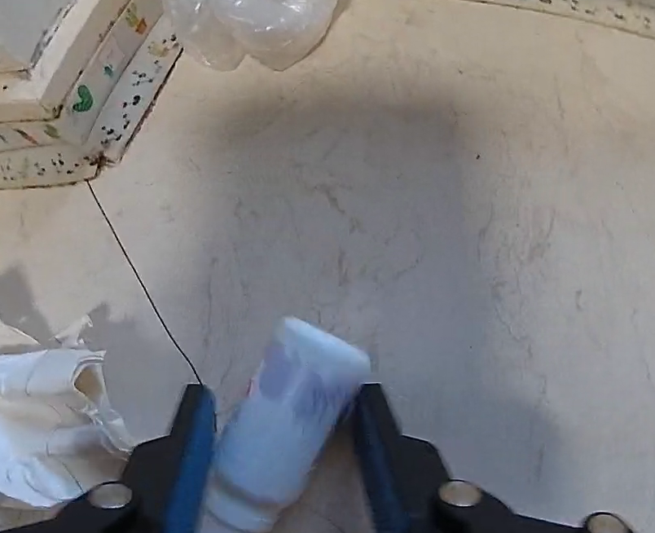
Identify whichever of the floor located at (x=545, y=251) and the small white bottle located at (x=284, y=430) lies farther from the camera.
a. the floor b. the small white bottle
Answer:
a
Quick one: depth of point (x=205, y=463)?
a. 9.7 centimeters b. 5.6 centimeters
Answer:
a
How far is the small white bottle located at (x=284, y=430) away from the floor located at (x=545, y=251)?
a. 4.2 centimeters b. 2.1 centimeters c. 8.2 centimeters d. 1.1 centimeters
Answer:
c
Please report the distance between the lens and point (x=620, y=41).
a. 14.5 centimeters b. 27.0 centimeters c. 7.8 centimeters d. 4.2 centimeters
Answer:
a
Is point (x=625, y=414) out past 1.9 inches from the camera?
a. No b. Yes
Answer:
b
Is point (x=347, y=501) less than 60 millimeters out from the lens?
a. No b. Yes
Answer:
a
